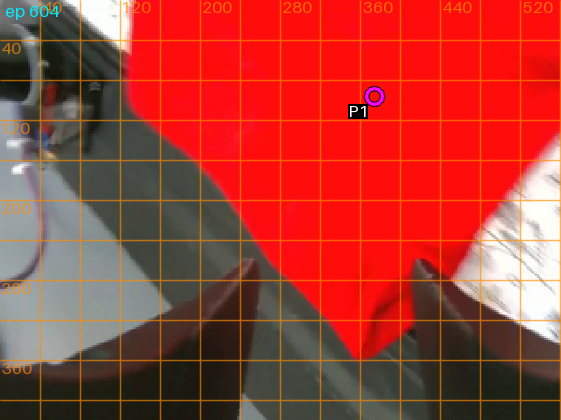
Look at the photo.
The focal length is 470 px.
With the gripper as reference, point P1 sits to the right.
